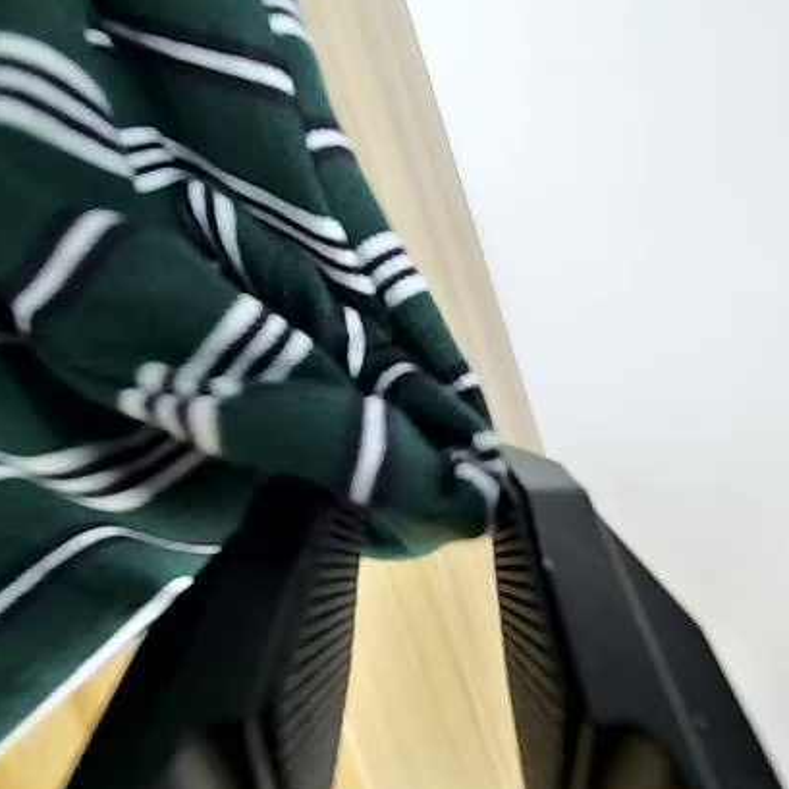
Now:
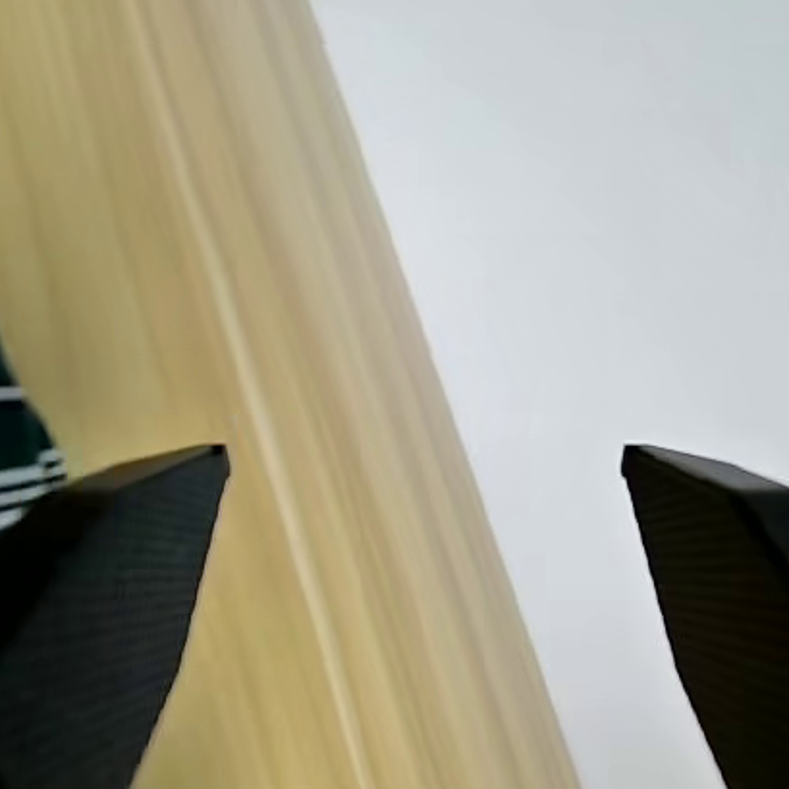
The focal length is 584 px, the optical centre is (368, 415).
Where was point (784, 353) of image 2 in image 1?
[788, 6]
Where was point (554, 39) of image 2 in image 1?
out of view
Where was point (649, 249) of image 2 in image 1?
out of view
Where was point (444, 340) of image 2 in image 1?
[436, 13]
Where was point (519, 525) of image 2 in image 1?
[505, 218]
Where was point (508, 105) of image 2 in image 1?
out of view
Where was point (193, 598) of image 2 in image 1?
on the gripper
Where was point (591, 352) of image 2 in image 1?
[591, 14]
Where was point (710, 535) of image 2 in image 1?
on the gripper
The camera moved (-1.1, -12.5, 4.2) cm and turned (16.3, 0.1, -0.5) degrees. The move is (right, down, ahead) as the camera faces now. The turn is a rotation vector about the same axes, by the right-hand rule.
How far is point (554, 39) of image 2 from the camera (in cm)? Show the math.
Match in image 1: out of view, so can't triangulate
Depth by eye ≈ 52.6 cm
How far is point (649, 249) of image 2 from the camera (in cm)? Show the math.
Match in image 1: out of view, so can't triangulate
Depth by eye ≈ 50.2 cm
